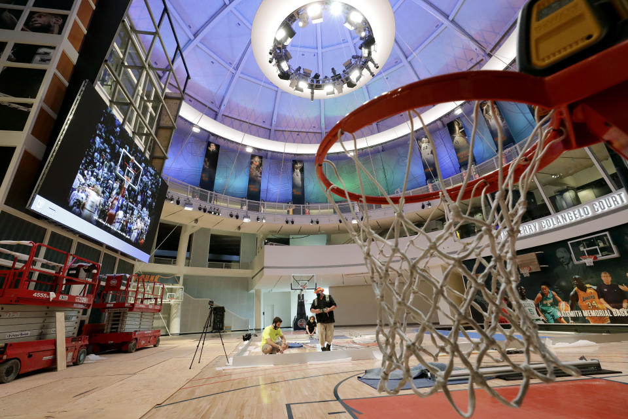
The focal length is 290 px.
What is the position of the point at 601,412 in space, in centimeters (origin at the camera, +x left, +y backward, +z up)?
(-184, -186, -130)

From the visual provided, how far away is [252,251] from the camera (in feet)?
64.4

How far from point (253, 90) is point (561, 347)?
54.1ft

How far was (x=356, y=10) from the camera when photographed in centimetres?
887

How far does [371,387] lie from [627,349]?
4.51 metres

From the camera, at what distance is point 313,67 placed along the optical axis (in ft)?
51.7

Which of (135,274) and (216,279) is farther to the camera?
(216,279)

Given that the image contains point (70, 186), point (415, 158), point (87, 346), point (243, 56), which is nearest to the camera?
point (70, 186)

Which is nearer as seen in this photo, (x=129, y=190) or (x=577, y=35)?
(x=577, y=35)

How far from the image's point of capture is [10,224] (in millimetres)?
5062

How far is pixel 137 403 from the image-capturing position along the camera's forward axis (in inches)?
111

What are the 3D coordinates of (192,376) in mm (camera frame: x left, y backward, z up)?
(1754, -4195, -2416)

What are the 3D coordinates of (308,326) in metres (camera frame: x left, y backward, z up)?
(0.18, -9.55, -3.84)

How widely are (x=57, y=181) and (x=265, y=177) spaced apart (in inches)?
563

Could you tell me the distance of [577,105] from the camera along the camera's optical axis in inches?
59.6

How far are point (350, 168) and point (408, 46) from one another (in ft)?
24.3

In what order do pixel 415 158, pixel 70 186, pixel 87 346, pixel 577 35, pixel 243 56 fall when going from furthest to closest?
pixel 415 158
pixel 243 56
pixel 87 346
pixel 70 186
pixel 577 35

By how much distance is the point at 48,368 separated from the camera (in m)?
5.20

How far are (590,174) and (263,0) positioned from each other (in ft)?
42.6

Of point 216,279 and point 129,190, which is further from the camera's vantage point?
point 216,279

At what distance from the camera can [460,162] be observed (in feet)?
51.4

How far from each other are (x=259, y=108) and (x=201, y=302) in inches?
461

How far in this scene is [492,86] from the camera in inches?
60.9
